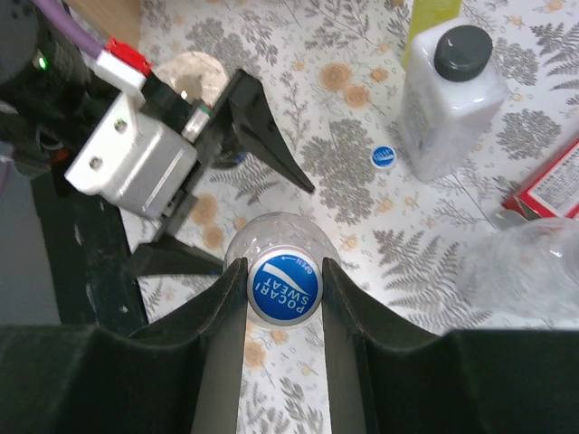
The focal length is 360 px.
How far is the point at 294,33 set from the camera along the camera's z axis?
47.6 cm

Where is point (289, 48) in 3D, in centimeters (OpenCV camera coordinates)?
(0.0, -23.1, 47.3)

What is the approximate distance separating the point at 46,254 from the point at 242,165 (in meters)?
0.312

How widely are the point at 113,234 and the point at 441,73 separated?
43.5cm

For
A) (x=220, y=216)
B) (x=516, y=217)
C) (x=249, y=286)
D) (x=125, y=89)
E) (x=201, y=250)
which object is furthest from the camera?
(x=220, y=216)

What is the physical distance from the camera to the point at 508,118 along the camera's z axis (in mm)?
392

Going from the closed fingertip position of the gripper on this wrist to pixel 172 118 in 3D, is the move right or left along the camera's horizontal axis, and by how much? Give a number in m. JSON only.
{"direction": "left", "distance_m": 0.053}

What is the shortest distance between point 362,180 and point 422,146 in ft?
0.300

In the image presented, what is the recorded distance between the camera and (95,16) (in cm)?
45.8

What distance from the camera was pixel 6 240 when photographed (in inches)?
20.52

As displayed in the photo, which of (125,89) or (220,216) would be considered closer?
(125,89)

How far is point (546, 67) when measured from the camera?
1.291 feet

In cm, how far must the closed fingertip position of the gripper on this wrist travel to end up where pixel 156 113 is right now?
8.9

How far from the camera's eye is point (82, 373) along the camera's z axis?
0.105ft

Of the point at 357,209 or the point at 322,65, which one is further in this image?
the point at 322,65

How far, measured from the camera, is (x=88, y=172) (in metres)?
0.158

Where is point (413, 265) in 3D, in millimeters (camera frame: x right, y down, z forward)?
(135, 48, 385)

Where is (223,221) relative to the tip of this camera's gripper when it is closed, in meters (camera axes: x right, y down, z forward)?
(-0.082, -0.019, 0.296)

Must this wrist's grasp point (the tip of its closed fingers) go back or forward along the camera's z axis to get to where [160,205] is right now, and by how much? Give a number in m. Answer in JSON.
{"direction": "forward", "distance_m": 0.019}

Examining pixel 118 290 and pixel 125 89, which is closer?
pixel 125 89

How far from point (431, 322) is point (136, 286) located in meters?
0.360

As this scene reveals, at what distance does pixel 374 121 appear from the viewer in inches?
16.79

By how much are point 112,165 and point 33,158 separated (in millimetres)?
500

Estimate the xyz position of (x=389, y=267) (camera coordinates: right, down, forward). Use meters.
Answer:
(0.109, 0.051, 0.390)

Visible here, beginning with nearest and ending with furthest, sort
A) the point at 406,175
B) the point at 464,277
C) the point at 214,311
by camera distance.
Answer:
1. the point at 214,311
2. the point at 464,277
3. the point at 406,175

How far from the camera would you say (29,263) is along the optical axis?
1.650 feet

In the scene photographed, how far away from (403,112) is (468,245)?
15.6 centimetres
